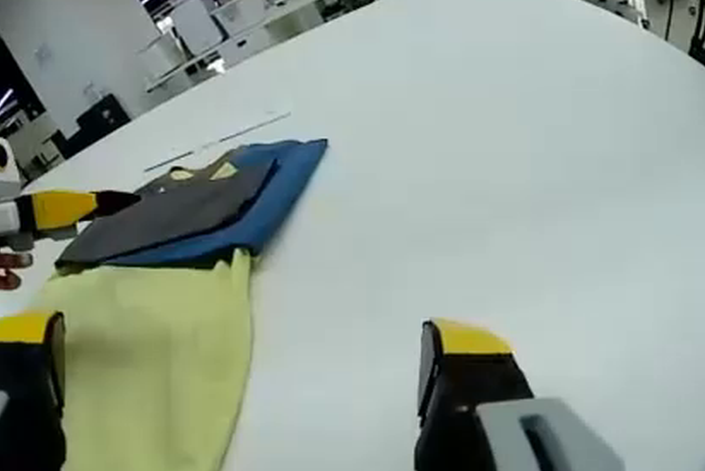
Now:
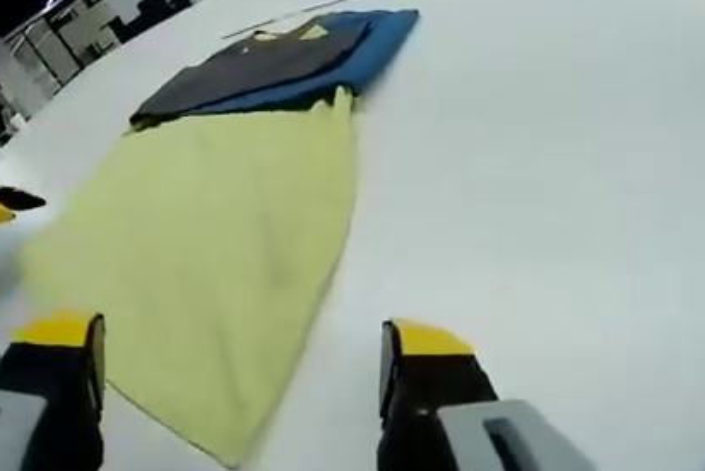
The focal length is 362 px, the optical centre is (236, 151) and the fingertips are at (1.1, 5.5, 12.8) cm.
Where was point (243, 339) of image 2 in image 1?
out of view
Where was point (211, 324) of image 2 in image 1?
out of view
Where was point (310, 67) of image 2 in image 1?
[215, 219]
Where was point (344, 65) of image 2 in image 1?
[246, 218]
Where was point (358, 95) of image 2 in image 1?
[257, 254]
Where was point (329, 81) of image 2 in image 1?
[228, 241]
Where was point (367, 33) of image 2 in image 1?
[273, 172]
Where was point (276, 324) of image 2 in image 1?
out of view
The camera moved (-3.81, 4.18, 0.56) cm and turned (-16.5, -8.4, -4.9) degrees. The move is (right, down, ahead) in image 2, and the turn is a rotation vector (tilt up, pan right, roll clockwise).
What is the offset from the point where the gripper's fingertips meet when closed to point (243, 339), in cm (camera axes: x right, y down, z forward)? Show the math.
Same point in image 1: out of view, so can't triangulate
Depth by eye ~ 14.5 cm
Right of the camera ~ 0.3 cm
Down from the camera ~ 8.4 cm
Offset = (right, down, depth) - fingertips = (0.3, 8.4, 14.5) - (1.1, 5.5, 12.8) = (-0.8, 2.9, 1.7) cm
Is that point where the fingertips would close? no
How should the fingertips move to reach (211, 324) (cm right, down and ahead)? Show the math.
Same point in image 1: out of view, so can't triangulate
Depth by eye ~ 16.1 cm
Right of the camera ~ -1.2 cm
Down from the camera ~ 8.4 cm
Offset = (right, down, depth) - fingertips = (-1.2, 8.4, 16.1) - (1.1, 5.5, 12.8) = (-2.3, 2.9, 3.3) cm
Is that point where the fingertips would close? no
